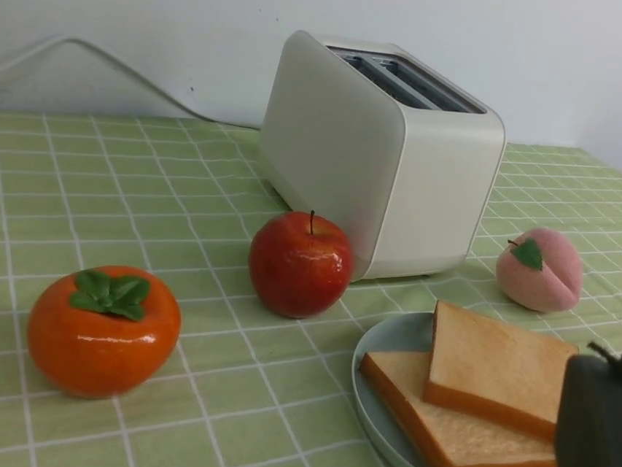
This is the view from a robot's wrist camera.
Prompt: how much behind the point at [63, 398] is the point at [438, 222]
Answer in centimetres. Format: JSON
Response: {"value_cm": 16.3}

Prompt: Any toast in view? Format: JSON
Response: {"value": true}

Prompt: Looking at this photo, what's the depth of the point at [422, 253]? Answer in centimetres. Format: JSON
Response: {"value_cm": 56.8}

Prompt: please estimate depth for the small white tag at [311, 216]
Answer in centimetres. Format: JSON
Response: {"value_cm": null}

